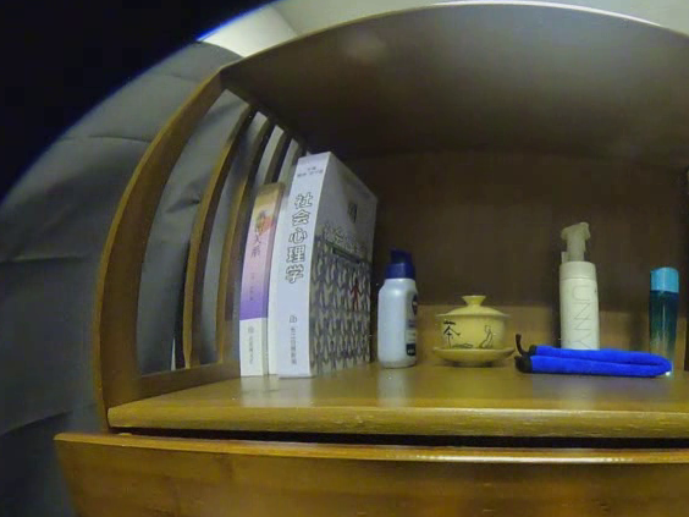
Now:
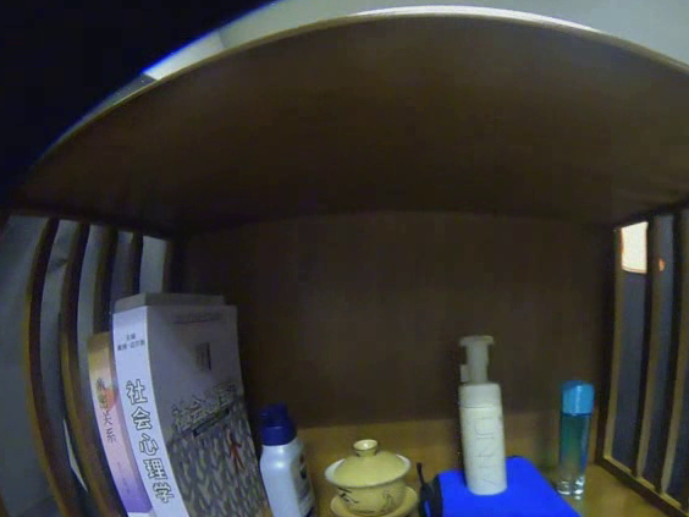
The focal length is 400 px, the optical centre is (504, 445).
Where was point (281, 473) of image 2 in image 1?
[395, 299]
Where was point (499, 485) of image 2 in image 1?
[591, 347]
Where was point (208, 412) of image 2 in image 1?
[346, 247]
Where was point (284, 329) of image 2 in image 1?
[414, 226]
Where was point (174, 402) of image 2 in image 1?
[328, 219]
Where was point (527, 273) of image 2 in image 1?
[618, 200]
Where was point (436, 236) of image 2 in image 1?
[544, 169]
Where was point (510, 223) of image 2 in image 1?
[602, 165]
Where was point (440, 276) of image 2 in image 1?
[547, 197]
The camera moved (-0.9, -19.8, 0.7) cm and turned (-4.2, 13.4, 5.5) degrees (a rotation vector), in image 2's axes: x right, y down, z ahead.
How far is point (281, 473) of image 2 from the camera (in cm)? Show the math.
Same point in image 1: (395, 299)
Lens distortion: too large to triangulate
Depth ≈ 29.8 cm
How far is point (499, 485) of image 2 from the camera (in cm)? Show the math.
Same point in image 1: (591, 347)
Lens distortion: too large to triangulate
Depth ≈ 40.2 cm
